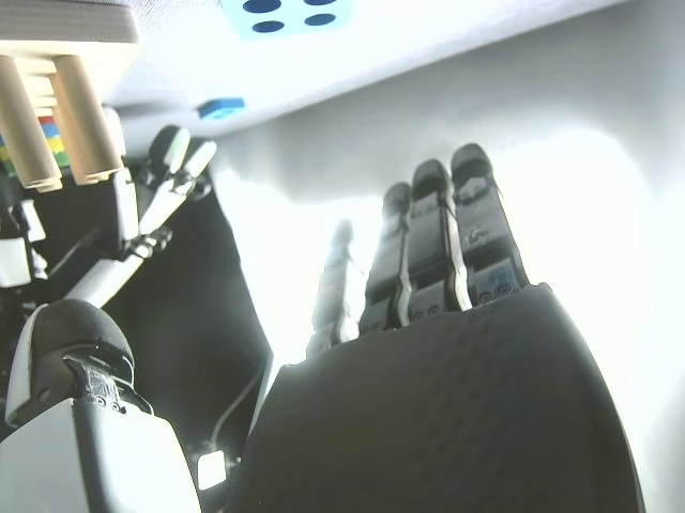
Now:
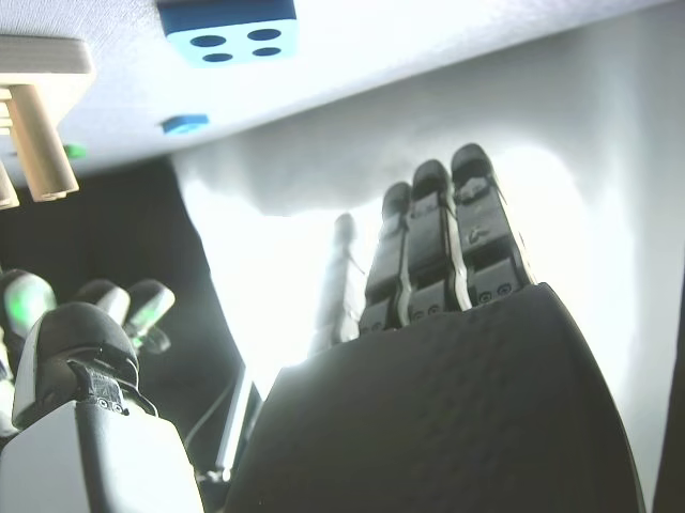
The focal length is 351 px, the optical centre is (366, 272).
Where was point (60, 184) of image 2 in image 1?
[105, 162]
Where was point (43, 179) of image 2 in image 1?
[88, 157]
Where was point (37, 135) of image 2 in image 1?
[83, 110]
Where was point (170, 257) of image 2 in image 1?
[202, 245]
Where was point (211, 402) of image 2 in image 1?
[240, 389]
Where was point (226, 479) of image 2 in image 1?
hidden
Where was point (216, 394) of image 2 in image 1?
[246, 381]
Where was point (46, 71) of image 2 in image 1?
[92, 39]
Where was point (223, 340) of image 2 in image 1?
[252, 328]
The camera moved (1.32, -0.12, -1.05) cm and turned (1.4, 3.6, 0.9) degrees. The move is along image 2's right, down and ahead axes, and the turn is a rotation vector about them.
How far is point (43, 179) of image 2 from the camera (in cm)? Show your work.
Match in image 1: (88, 157)
Lens distortion: small
Without the rotation = (88, 157) rotated by (-1.4, -3.6, -0.9) degrees = (51, 165)
Parallax in y = 165 - 179 = -14 px
Pixels from centre = 165 - 272 = -107 px
Depth = (focal length * move down - pixels from centre * move ahead) / parallax = (351 * (-0.12) - (-107) * (-1.05)) / (-14) = (-42.12 - 112.35) / (-14) = -154.47 / (-14) = 11.0 cm
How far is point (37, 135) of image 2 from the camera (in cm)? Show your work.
Match in image 1: (83, 110)
Lens distortion: small
Without the rotation = (83, 110) rotated by (-1.4, -3.6, -0.9) degrees = (45, 117)
Parallax in y = 117 - 135 = -18 px
Pixels from centre = 117 - 272 = -155 px
Depth = (focal length * move down - pixels from centre * move ahead) / parallax = (351 * (-0.12) - (-155) * (-1.05)) / (-18) = (-42.12 - 162.75) / (-18) = -204.87 / (-18) = 11.4 cm
